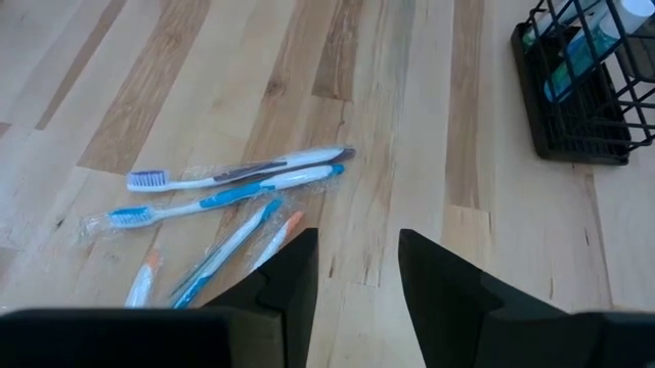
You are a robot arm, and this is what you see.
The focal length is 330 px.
[request] Please tell me the depth of the spot at pixel x=324, y=279 as seen from the camera.
(a) 39.0 cm
(b) 96.4 cm
(c) 61.4 cm
(d) 24.8 cm
[reply] d
[request] Next, the distance between the spot at pixel x=460, y=199 and the spot at pixel x=540, y=76.
(a) 8.6 cm
(b) 15.1 cm
(c) 2.8 cm
(d) 4.9 cm
[reply] b
[request] Say the depth of the spot at pixel x=84, y=162.
(a) 27.9 cm
(b) 122.3 cm
(c) 58.4 cm
(d) 256.1 cm
[reply] a
